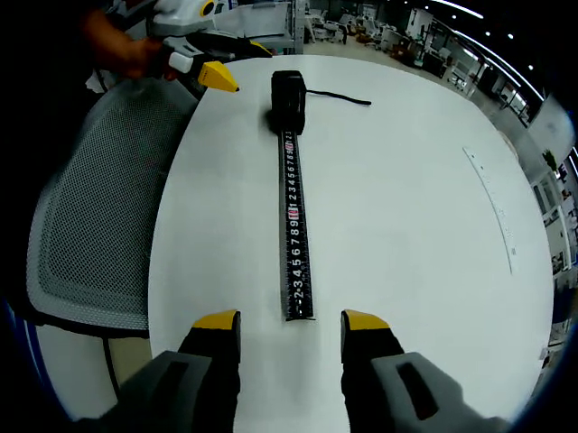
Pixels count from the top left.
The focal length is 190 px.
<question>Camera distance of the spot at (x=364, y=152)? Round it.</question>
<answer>10 inches from the camera.</answer>
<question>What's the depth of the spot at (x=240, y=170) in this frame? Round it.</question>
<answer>Roughly 9 inches.</answer>
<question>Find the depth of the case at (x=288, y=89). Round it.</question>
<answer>About 8 inches.</answer>
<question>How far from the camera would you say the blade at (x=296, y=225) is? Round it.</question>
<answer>It's roughly 7 inches from the lens.</answer>
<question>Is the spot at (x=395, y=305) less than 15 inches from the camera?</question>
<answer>yep</answer>
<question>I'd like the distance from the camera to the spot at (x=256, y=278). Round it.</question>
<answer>Close to 7 inches.</answer>
